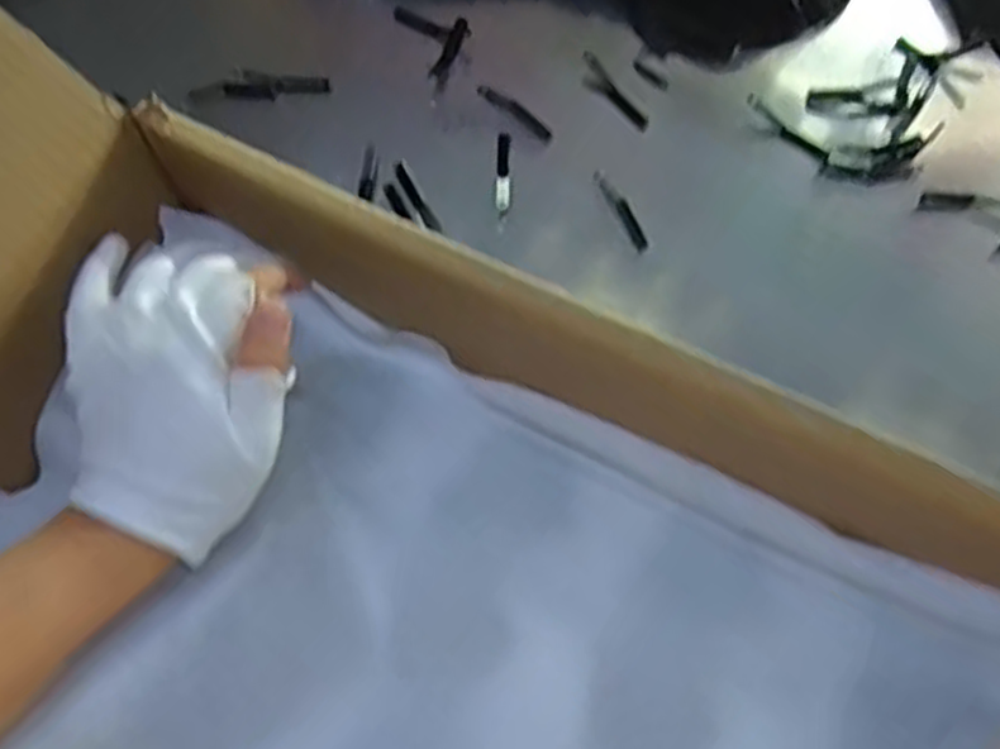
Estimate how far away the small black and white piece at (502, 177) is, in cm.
49.4
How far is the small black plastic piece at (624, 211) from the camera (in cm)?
48.6
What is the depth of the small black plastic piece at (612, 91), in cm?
51.1
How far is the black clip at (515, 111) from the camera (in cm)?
51.4
